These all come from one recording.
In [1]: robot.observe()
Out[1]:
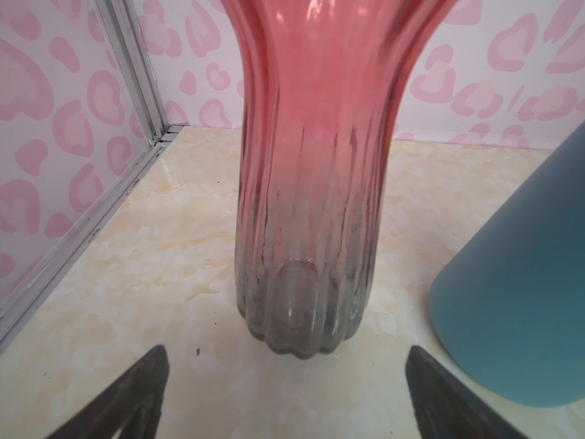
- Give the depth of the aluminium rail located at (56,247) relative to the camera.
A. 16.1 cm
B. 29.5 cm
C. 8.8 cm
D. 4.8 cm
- B
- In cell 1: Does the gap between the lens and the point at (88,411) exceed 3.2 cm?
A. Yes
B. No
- A
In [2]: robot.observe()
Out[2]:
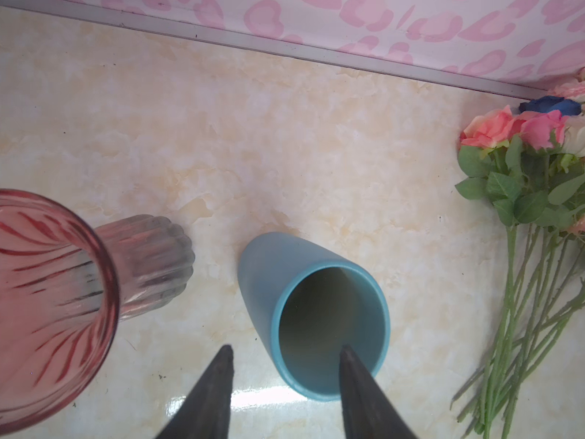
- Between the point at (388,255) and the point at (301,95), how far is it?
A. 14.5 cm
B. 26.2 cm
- B
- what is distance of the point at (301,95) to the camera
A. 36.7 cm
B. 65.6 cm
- A
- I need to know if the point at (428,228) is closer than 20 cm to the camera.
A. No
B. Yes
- A
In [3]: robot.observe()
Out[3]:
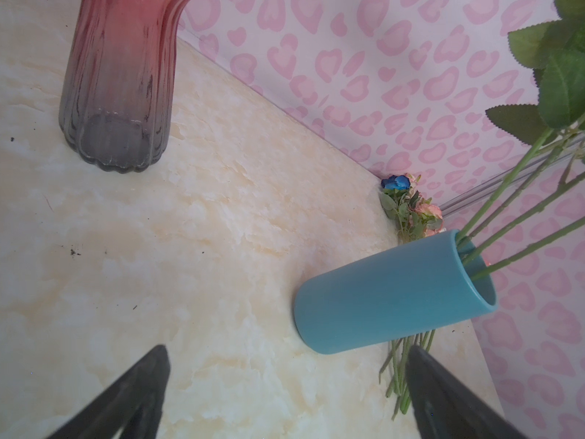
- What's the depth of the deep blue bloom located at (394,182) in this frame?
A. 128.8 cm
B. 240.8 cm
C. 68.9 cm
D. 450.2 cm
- C
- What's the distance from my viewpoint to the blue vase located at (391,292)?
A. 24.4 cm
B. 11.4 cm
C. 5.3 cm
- A
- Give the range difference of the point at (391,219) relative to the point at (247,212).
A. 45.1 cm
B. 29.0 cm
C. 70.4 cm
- B
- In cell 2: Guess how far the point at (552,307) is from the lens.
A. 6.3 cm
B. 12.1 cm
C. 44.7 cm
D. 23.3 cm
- C
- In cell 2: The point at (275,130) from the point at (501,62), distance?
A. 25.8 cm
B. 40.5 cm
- B
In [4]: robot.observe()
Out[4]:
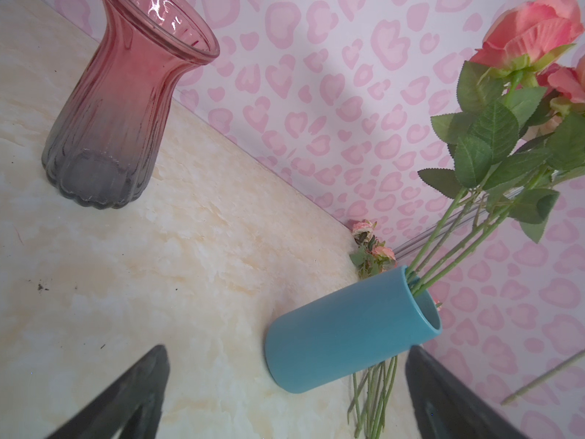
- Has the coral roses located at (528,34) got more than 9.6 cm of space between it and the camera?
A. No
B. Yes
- B
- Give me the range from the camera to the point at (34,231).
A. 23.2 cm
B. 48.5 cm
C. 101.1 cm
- A
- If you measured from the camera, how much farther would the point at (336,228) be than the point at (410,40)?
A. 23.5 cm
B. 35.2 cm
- A
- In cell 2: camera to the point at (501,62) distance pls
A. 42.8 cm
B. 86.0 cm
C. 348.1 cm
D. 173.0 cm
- A
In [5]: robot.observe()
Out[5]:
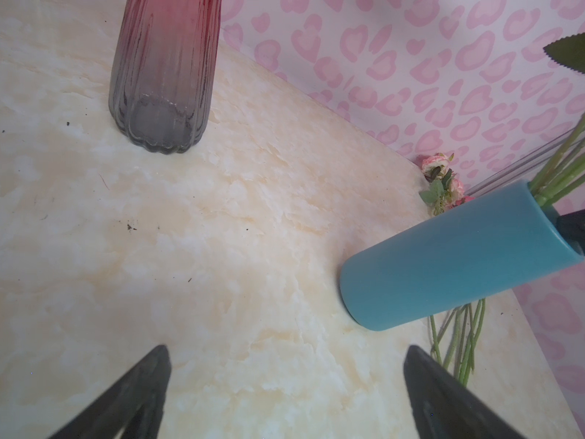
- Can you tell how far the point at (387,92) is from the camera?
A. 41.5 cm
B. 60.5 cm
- B
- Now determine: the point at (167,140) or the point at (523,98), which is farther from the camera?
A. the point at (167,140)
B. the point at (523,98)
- B
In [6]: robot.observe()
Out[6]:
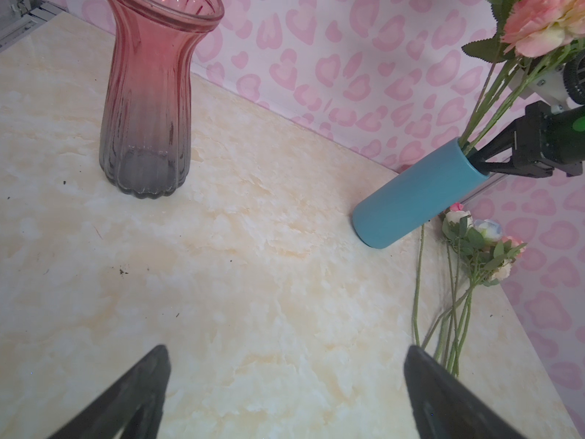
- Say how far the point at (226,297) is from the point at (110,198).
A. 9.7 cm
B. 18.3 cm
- B
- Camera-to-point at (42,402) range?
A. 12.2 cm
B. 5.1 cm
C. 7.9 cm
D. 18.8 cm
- D
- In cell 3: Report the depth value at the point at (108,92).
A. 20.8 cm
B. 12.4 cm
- A
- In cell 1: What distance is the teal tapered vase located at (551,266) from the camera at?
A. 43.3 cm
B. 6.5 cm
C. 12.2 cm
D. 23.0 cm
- C
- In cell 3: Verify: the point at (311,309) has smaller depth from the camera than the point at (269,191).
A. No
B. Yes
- B
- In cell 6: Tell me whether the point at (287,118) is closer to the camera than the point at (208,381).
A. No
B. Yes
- A
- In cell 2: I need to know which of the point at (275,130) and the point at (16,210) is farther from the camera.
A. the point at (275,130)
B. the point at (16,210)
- A
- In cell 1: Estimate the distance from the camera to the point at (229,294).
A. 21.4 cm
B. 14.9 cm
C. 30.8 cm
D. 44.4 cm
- A
